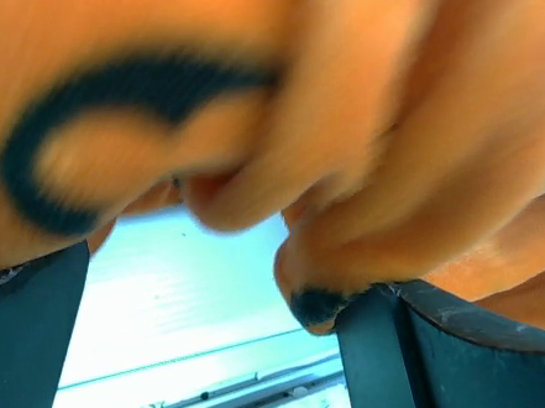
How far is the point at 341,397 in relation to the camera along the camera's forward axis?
1.138ft

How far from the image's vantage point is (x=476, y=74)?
8.4cm

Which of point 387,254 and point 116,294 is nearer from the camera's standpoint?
point 387,254

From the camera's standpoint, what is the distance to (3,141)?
0.247ft

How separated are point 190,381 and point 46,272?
7.41 inches

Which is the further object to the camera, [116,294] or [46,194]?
[116,294]

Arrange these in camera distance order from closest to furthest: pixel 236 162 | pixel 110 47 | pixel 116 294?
pixel 110 47
pixel 236 162
pixel 116 294

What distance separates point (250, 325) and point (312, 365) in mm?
64

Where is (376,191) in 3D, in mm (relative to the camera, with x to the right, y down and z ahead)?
(21, -3, 100)

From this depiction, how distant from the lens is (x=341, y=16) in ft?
0.245

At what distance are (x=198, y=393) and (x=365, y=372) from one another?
20.1cm

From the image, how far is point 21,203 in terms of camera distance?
3.39 inches

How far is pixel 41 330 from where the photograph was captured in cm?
10.9

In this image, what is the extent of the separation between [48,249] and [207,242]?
183mm

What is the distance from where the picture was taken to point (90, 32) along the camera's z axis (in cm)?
6.8

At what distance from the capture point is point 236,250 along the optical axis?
298 mm

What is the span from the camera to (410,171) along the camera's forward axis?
0.095 meters

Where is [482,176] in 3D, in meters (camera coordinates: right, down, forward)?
(0.040, -0.005, 0.095)

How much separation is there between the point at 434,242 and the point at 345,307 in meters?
0.031

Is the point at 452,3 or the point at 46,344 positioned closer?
the point at 452,3

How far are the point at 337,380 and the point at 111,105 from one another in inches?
12.28

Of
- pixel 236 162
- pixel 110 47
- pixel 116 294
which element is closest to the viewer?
pixel 110 47

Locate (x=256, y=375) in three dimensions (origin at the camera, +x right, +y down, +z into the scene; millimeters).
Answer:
(-10, 109, 312)
